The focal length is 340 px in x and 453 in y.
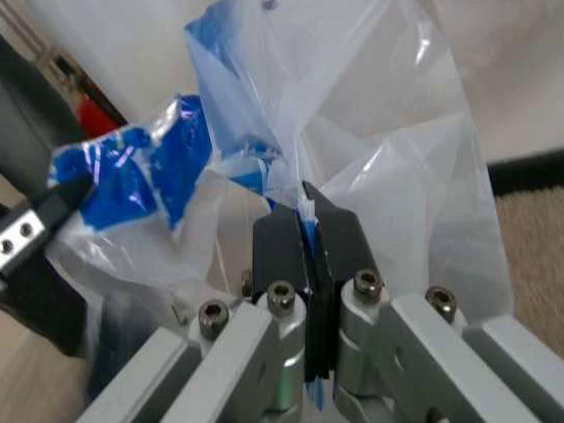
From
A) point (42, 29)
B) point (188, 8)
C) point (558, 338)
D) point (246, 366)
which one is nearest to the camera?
point (246, 366)

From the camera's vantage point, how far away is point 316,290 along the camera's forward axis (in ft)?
0.31

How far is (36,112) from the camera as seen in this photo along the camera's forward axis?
579 millimetres

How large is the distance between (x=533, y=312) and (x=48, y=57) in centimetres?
93.5

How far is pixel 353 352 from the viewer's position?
0.09 meters

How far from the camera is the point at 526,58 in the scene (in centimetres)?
38.5

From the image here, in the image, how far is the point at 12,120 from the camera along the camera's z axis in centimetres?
55.0

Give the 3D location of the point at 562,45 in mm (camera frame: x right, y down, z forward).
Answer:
(298, -133, 367)

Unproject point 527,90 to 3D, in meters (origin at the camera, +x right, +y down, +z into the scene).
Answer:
(0.292, -0.109, 0.408)

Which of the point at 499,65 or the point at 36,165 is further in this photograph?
the point at 36,165

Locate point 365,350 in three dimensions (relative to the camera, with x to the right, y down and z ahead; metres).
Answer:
(0.022, 0.027, 0.088)

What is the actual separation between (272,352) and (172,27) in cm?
54.3

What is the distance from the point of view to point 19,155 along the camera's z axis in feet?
1.87

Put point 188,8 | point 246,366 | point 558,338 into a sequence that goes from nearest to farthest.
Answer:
point 246,366
point 558,338
point 188,8

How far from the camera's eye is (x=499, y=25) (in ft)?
1.22

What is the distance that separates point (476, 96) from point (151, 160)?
1.334ft

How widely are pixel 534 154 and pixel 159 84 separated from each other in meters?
0.61

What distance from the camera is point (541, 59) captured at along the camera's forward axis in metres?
0.38

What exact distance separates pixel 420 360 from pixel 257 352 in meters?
0.03

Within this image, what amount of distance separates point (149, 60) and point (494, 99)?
546mm

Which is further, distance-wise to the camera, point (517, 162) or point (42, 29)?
point (42, 29)

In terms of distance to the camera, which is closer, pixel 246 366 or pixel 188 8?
pixel 246 366

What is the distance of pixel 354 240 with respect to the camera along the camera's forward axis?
4.18 inches
